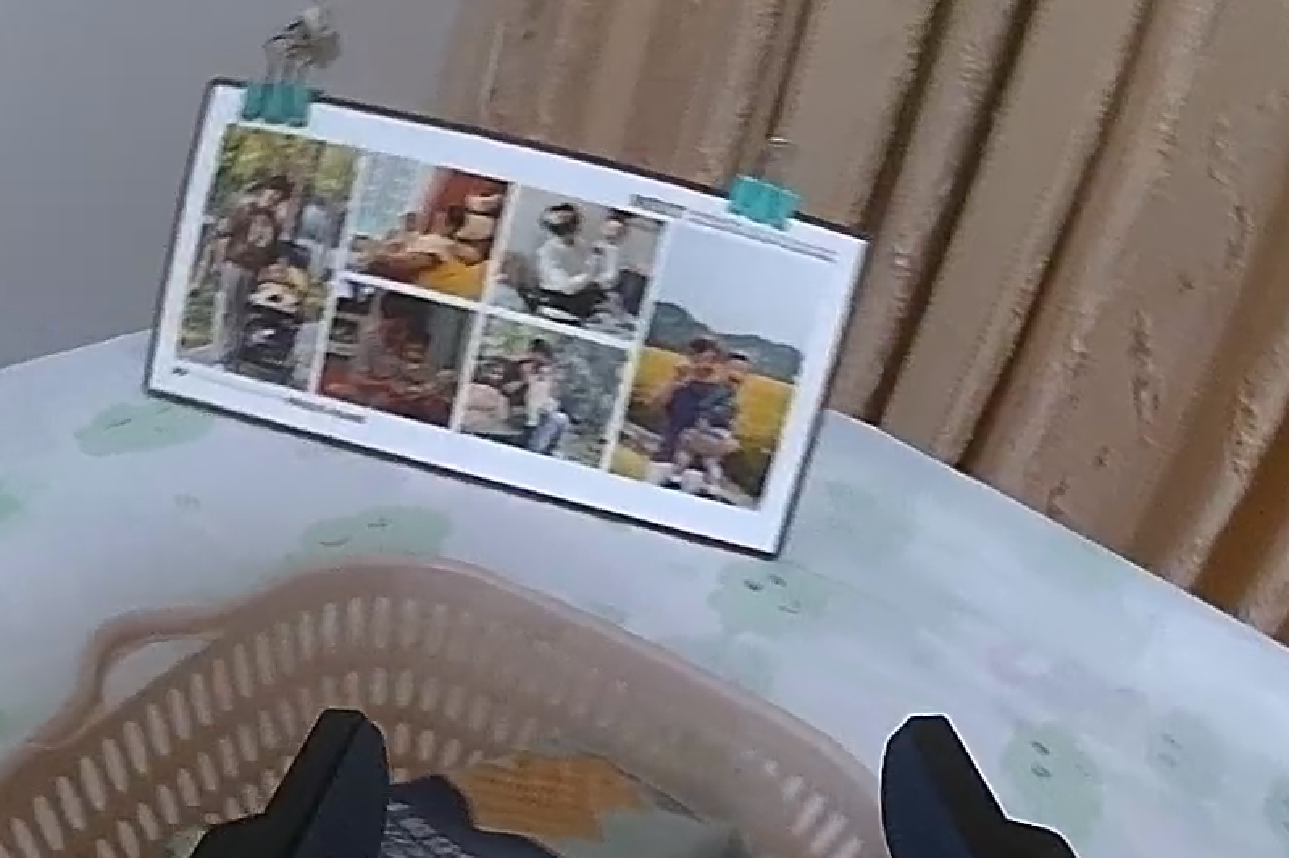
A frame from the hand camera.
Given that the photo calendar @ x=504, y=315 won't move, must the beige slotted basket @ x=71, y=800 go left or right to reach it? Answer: right
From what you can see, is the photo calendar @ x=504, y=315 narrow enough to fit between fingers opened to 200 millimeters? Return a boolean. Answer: True
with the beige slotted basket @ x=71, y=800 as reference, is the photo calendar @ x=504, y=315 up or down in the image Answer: up
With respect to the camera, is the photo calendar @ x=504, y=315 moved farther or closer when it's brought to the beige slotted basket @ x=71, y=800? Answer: closer
